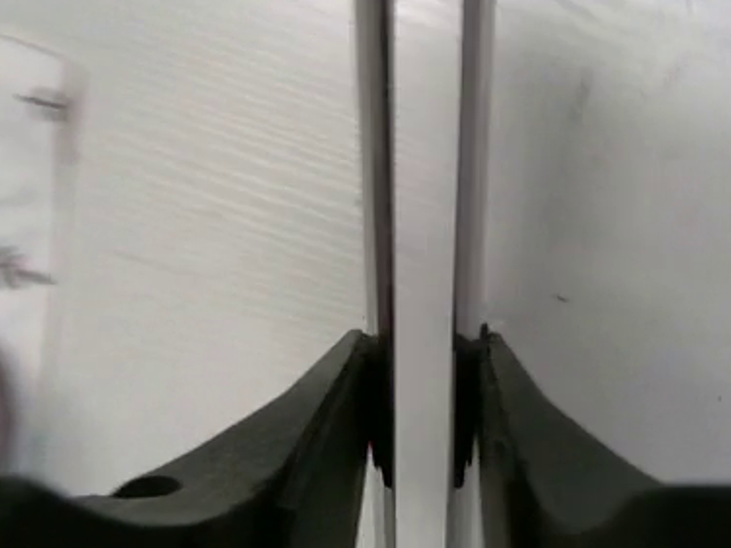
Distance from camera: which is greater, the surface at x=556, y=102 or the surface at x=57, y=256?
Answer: The farther one is the surface at x=57, y=256.
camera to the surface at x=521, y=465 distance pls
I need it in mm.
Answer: 83 mm, roughly.
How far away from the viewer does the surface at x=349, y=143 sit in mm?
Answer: About 225 mm from the camera.
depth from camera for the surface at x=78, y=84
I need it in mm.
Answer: Maybe 237 mm.
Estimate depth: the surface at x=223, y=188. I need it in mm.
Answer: 237 mm, roughly.
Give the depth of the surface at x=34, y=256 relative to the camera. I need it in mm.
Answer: 256 mm from the camera.
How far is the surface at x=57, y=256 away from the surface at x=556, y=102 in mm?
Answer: Straight line: 163 mm.
